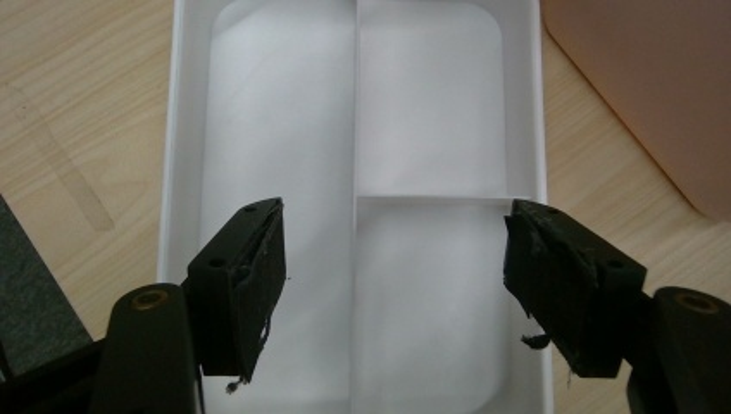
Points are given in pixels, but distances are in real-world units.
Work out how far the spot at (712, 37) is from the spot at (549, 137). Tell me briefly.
2.7 inches
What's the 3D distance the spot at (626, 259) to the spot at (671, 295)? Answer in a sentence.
That's roughly 0.3 inches.
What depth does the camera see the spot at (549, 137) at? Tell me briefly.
About 7.3 inches.
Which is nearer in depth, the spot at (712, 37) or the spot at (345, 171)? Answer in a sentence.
The spot at (712, 37) is closer to the camera.
